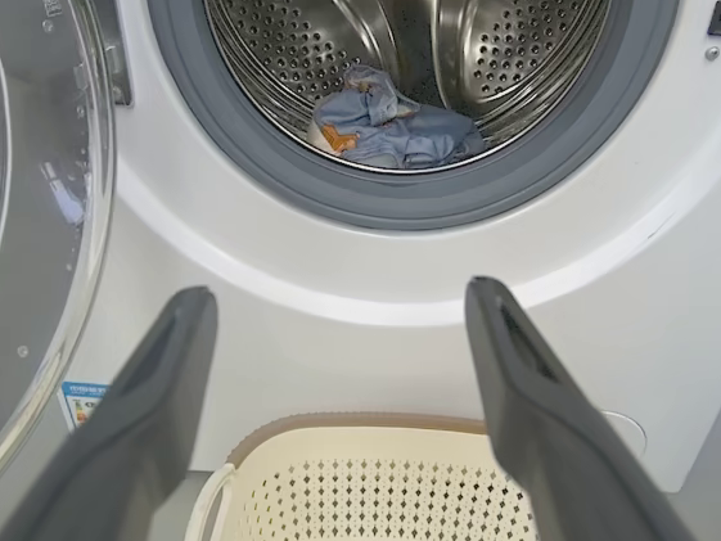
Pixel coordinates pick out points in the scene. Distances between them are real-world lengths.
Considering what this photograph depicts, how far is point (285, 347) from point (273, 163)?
15.3 cm

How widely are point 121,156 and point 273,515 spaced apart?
0.311m

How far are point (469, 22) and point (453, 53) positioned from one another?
3.9 centimetres

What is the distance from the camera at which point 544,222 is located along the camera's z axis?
1.471 feet

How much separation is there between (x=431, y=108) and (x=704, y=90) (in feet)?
0.839

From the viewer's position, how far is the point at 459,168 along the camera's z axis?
45.2 cm

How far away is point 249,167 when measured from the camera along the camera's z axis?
0.426 m

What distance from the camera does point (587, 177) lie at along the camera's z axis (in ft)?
1.397

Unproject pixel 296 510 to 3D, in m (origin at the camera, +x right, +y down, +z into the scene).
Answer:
(-0.054, 0.199, 0.548)

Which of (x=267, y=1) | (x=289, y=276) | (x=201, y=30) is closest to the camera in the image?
(x=201, y=30)

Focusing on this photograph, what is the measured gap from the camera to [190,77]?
0.388 m

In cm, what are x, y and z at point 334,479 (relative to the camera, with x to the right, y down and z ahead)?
(-2.1, 17.2, 54.3)

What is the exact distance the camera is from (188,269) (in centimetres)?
45.7

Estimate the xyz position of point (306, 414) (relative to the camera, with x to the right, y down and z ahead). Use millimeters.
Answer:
(-43, 114, 517)

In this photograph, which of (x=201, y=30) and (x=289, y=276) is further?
(x=289, y=276)

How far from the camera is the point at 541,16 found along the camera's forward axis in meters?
0.620

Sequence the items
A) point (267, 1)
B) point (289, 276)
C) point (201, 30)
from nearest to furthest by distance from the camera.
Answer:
point (201, 30), point (289, 276), point (267, 1)

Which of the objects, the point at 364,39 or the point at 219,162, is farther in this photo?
the point at 364,39

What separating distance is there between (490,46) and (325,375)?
39.5cm

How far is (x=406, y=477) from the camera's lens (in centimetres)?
54.4

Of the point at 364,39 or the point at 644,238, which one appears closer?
the point at 644,238

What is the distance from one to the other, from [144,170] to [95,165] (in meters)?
0.179

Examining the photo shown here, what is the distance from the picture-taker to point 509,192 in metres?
0.434
